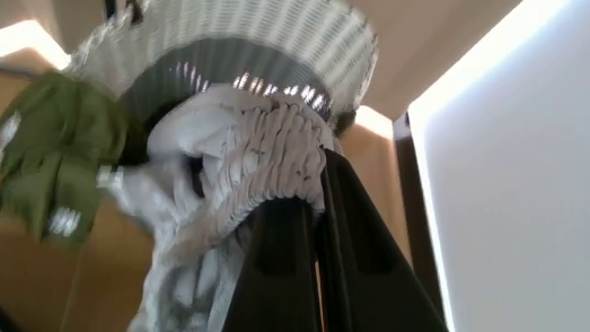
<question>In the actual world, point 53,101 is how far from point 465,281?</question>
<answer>0.847 m.</answer>
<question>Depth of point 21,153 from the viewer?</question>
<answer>0.365 m.</answer>
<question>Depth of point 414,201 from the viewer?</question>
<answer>1.046 m.</answer>
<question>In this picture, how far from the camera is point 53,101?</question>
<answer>0.372 m.</answer>
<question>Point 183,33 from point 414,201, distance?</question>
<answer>0.748 m.</answer>
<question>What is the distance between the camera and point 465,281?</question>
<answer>0.830 m.</answer>
